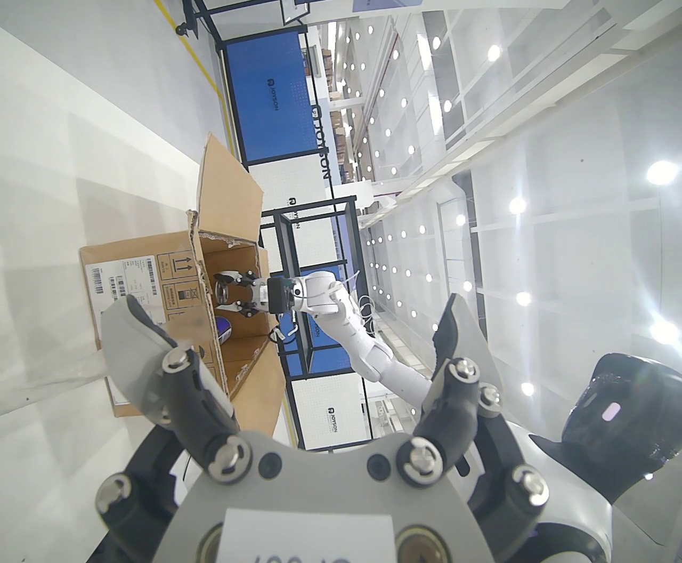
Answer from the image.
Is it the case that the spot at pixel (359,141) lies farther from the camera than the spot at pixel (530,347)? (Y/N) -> Y.
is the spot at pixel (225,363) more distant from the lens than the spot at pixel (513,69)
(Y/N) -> N.
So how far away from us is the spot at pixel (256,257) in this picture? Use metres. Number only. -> 0.62
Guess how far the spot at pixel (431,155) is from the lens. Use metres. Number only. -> 4.91
